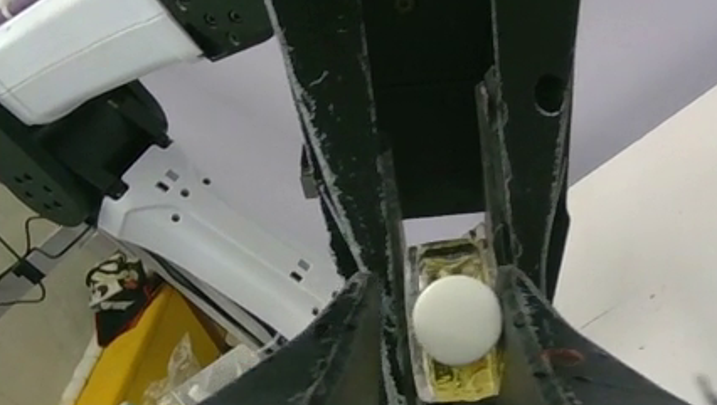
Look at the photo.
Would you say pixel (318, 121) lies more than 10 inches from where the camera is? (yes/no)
No.
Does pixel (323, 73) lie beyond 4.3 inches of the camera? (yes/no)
Yes.
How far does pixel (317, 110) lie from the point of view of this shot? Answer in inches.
Roughly 6.7 inches.
